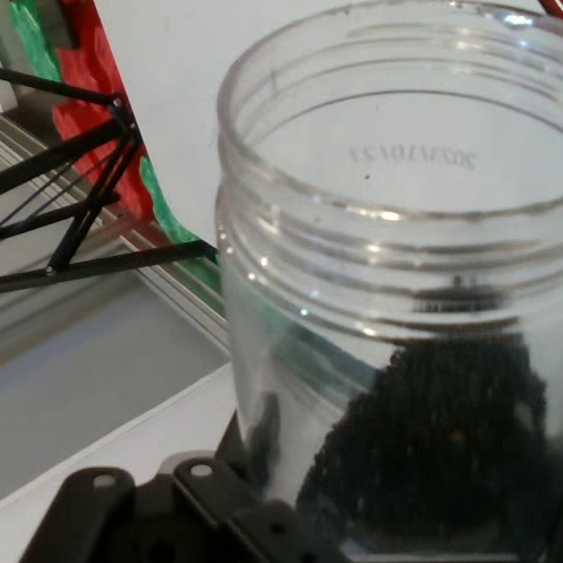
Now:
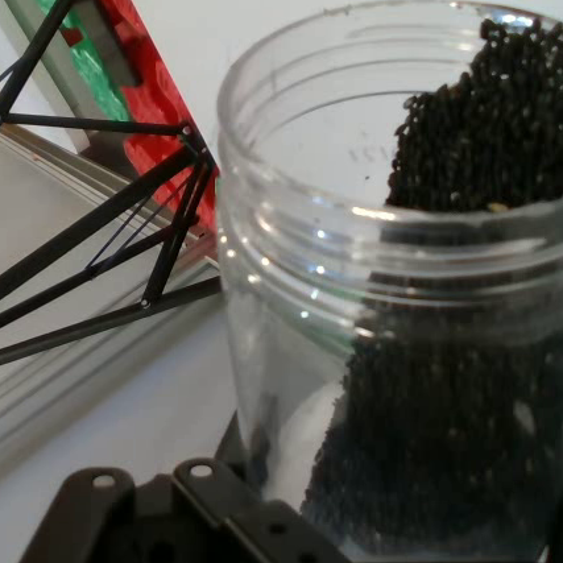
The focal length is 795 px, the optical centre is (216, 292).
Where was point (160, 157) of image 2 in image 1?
[86, 127]
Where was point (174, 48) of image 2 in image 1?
[114, 10]
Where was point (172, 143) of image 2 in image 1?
[101, 114]
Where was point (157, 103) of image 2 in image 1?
[91, 70]
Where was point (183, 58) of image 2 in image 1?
[122, 22]
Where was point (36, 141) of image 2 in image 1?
out of view
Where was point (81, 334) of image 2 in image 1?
out of view
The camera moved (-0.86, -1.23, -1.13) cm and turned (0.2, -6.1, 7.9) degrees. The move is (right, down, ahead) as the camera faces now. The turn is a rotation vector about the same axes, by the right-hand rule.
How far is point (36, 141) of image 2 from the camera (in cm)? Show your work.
Match in image 1: out of view, so can't triangulate
Depth by eye ≈ 190.1 cm
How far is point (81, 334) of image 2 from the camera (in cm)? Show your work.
Match in image 1: out of view, so can't triangulate
Depth by eye ≈ 74.7 cm
